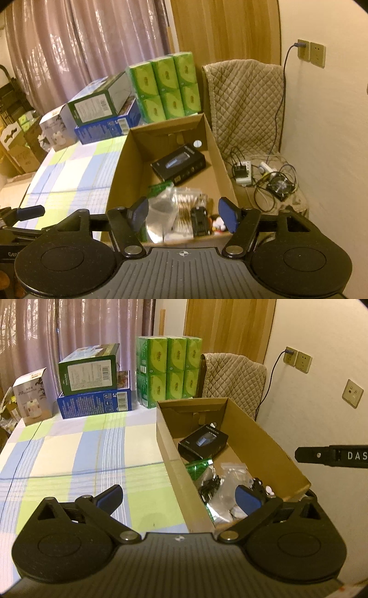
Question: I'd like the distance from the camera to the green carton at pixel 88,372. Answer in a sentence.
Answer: It's 46 cm away.

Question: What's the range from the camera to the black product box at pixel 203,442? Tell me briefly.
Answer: Looks like 45 cm.

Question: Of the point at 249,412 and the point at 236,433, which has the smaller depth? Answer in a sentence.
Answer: It looks like the point at 236,433 is nearer.

